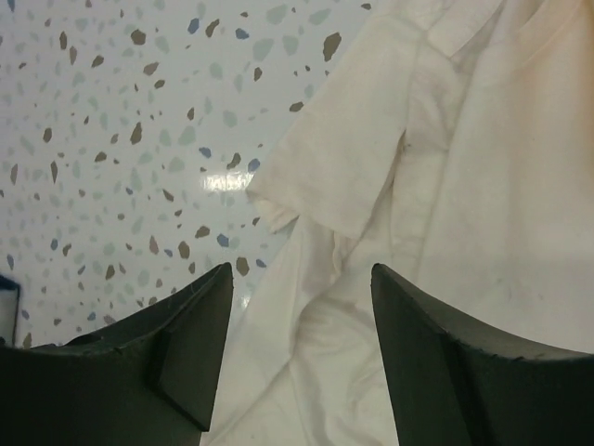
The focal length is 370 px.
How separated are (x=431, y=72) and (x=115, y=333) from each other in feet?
0.972

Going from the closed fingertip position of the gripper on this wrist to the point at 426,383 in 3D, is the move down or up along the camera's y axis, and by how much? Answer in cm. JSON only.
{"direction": "down", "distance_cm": 1.8}

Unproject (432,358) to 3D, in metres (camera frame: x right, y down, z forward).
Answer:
(0.028, 0.028, 0.079)

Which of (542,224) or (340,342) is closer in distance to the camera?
(542,224)

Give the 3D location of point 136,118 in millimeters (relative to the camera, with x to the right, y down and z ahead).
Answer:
(-182, -120, 394)

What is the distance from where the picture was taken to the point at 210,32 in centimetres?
35.6

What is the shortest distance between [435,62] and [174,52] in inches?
10.07

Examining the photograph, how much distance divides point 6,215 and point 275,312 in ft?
1.316

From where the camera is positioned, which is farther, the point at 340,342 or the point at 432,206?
the point at 340,342

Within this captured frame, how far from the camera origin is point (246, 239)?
36.0 centimetres

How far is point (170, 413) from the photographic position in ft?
0.265

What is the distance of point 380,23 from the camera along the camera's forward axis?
0.301 meters

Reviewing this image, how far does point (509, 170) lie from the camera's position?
0.278 meters

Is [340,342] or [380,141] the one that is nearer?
[380,141]

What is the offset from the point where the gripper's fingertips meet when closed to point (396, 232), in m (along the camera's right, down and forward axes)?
(0.080, -0.015, 0.161)

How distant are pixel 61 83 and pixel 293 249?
0.348 meters

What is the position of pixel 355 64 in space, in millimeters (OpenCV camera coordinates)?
(44, -140, 310)

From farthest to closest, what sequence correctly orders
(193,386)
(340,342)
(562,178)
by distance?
1. (340,342)
2. (562,178)
3. (193,386)

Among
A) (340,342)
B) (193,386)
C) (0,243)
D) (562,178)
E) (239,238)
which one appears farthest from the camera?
(0,243)

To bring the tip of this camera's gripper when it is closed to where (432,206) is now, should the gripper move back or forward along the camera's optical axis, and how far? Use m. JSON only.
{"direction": "forward", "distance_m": 0.150}

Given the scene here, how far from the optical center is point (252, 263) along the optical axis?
359 millimetres

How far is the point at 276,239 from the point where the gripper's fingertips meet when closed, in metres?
0.201

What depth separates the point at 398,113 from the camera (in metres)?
0.302

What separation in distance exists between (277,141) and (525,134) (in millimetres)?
204

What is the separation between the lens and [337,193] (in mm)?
325

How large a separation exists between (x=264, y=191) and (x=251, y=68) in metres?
0.117

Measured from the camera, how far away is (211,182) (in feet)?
1.208
